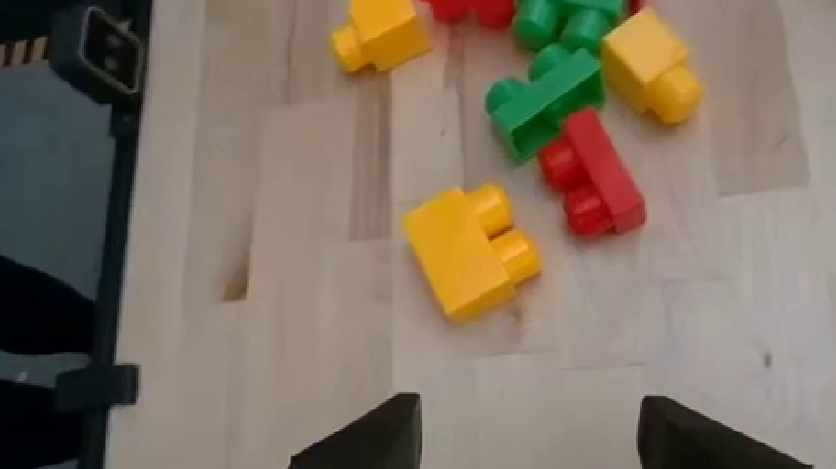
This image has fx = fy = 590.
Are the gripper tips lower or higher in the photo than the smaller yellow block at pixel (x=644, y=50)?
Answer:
In the photo, the gripper tips appear lower than the smaller yellow block at pixel (x=644, y=50).
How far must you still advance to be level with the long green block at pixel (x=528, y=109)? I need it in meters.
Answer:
That'd be 0.244 m.
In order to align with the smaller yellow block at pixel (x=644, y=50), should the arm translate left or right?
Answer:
Hmm, right.
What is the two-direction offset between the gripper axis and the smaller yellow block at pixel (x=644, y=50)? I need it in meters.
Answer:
Move the gripper 0.076 m right and 0.077 m up.
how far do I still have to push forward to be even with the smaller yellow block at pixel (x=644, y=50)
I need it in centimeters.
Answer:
I'd say 25.0 cm.
